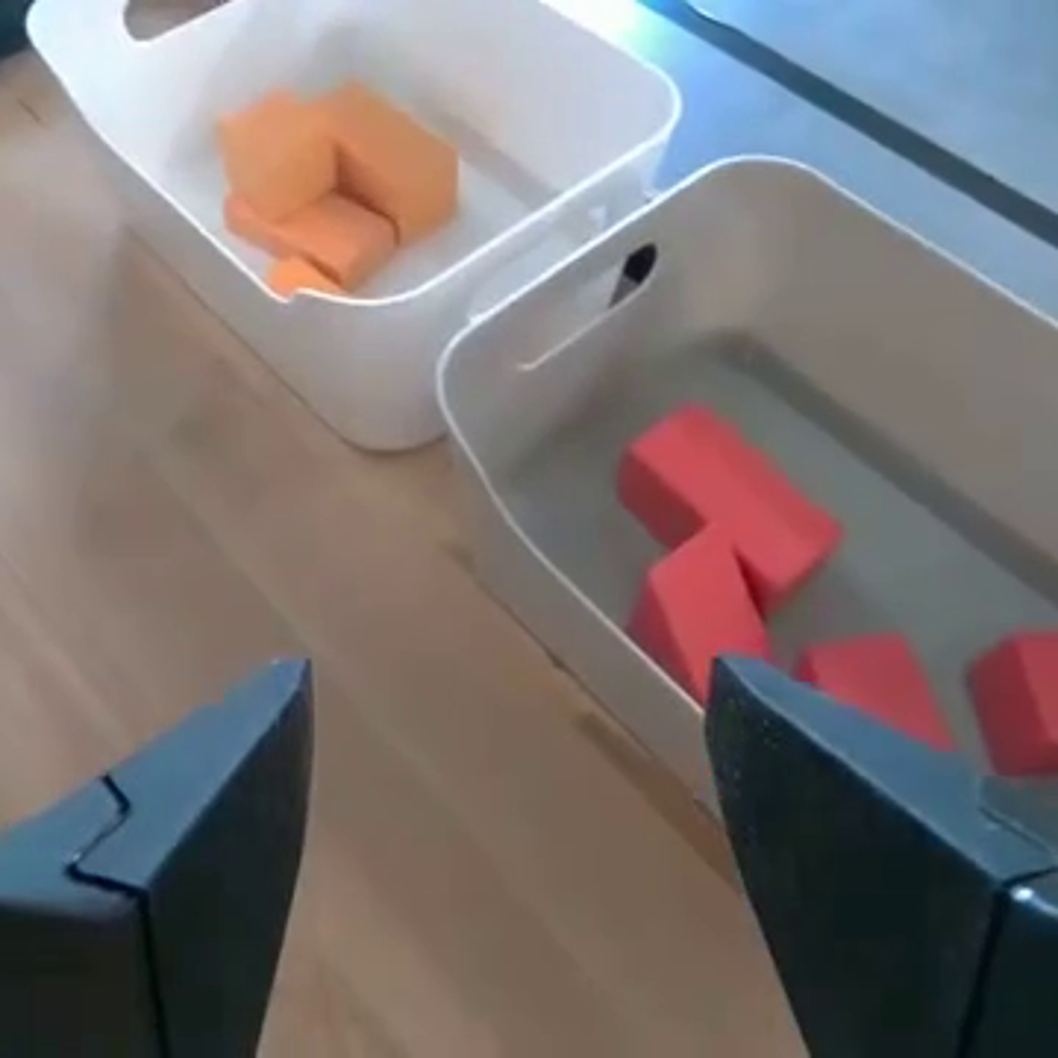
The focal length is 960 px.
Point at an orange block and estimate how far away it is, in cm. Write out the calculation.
Position in the image: (395, 157)
Opposite edges: (322, 105), (452, 215)
Apparent span = √((452 − 322)² + (215 − 105)²) = 170 px
True span ≈ 6.5 cm
Distance = focal length × true span ÷ apparent span = 960 × 6.5 ÷ 170 = 36.7 cm
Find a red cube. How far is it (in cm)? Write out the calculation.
Position in the image: (700, 480)
Opposite edges: (643, 435), (800, 577)
Apparent span = √((800 − 643)² + (577 − 435)²) = 212 px
True span ≈ 6.1 cm
Distance = focal length × true span ÷ apparent span = 960 × 6.1 ÷ 212 = 27.6 cm
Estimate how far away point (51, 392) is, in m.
0.348
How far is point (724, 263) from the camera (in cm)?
30.4
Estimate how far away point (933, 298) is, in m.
0.266
